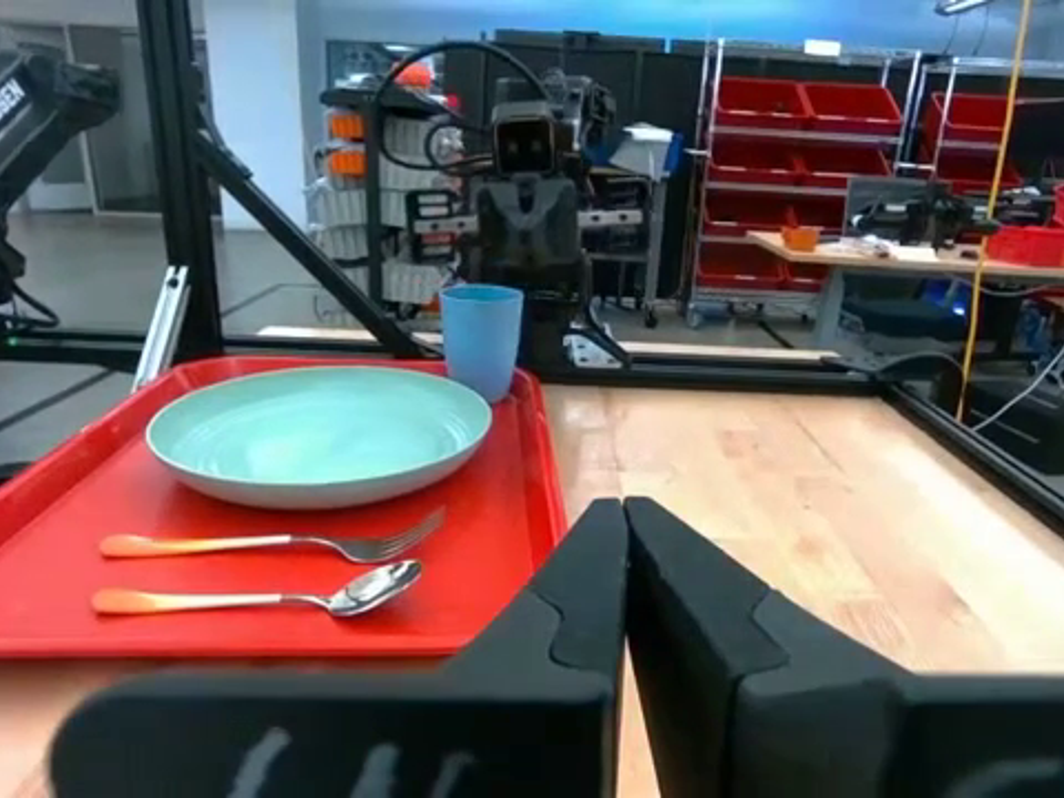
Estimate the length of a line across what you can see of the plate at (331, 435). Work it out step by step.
True span ≈ 23.3 cm
Edge pixels: (147, 437), (484, 437)
Span in the image = 484 − 147 = 337 px
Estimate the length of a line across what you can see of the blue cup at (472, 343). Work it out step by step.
True span ≈ 6.6 cm
Edge pixels: (444, 343), (517, 343)
Span in the image = 517 − 444 = 73 px
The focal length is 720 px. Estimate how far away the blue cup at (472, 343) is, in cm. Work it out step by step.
Distance = focal length × true span ÷ span in the image = 720 × 6.6 ÷ 73 = 65.1 cm
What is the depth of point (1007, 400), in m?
2.713
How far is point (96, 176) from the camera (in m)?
4.619
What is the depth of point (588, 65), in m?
4.040
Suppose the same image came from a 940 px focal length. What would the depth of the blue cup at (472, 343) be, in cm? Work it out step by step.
Distance = focal length × true span ÷ span in the image = 940 × 6.6 ÷ 73 = 85.0 cm
